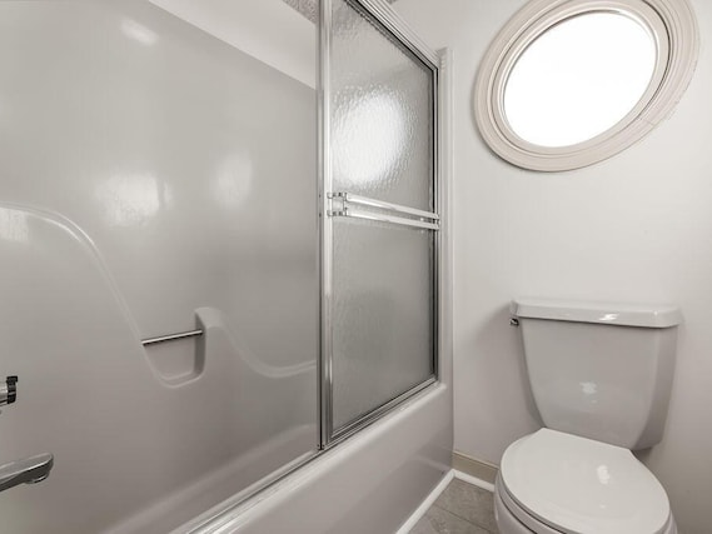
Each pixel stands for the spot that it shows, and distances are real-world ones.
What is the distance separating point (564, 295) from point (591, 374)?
0.31 metres

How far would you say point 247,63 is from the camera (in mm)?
1679

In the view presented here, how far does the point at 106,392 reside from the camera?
120cm

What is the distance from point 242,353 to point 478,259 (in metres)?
1.10

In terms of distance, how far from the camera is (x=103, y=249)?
1.27 metres

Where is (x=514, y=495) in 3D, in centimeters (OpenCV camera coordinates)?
(39, 56, 89)

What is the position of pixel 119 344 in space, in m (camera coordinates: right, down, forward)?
(-0.77, 0.25, 1.24)

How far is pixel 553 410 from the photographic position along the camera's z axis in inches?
48.6

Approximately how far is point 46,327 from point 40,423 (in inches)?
10.7

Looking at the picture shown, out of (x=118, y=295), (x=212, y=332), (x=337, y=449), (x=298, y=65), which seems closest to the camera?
(x=337, y=449)

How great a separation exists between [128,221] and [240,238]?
44 centimetres

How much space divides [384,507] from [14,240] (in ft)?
4.44

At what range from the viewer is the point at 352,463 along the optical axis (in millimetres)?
1070

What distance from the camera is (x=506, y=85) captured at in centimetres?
152

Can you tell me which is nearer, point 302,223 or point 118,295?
point 118,295

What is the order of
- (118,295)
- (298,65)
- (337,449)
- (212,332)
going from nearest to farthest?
(337,449), (118,295), (212,332), (298,65)

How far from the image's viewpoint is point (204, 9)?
152 cm

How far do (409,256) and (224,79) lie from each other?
3.58 feet

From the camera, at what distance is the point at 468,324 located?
5.28 feet

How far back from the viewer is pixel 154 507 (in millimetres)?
1314

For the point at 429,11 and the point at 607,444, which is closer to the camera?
the point at 607,444

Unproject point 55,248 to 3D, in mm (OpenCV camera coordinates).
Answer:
(-877, -55, 1118)
